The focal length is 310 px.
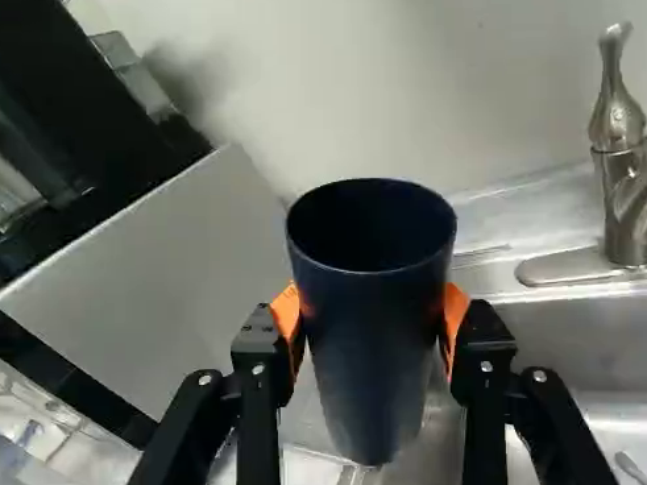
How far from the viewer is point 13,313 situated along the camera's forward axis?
1.007 feet

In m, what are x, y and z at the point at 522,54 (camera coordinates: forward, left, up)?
(0.339, -0.239, 0.228)

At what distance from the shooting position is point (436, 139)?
449 millimetres

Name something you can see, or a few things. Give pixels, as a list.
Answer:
- dark blue cup [377, 357]

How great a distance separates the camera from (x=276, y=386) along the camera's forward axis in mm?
128

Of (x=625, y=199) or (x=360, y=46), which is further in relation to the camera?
(x=360, y=46)

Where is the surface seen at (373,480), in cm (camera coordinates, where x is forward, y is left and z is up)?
(32.2, -5.1, -24.2)

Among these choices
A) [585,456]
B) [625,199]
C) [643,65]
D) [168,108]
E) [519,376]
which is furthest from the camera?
[168,108]

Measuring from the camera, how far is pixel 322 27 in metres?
0.424

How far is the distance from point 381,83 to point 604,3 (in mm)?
267

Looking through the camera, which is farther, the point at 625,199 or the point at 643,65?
the point at 643,65

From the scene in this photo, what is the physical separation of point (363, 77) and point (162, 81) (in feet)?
1.275

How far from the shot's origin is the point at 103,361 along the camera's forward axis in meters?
0.352

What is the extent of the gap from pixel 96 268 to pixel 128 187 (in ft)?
0.376

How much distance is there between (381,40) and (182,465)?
0.465 m

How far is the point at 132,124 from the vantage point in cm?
44.3

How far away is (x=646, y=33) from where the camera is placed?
0.903 feet

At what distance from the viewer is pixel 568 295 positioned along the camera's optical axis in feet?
1.133
